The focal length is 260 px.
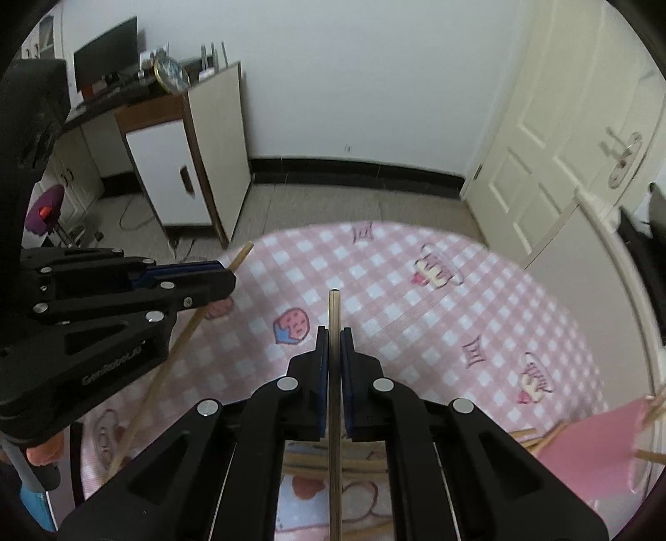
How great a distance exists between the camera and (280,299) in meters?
0.200

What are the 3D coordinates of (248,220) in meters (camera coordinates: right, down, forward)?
(-0.413, -0.253, 1.215)

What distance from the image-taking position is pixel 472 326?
0.652 feet

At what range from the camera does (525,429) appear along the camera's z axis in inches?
5.55

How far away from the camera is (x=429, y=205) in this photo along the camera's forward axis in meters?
1.410

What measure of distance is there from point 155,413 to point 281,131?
1.421m

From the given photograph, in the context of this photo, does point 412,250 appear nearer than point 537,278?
Yes

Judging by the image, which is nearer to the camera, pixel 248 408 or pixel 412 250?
pixel 248 408

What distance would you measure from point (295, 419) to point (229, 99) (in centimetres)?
119.8

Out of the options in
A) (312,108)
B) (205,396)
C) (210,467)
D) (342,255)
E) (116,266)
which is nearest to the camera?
(210,467)

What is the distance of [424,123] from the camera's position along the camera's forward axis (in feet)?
3.895

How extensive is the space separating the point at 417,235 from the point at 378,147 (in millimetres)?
1284

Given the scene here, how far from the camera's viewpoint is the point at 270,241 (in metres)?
0.235

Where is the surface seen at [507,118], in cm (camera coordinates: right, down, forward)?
(92.6, -80.4, 94.1)

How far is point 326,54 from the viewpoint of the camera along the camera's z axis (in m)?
0.891

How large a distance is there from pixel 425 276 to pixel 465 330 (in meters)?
0.062

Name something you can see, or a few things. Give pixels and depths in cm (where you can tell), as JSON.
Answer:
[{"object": "pink cup", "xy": [583, 453]}, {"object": "white cabinet", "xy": [183, 167], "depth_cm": 72.4}]

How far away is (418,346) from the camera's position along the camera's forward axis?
186 millimetres
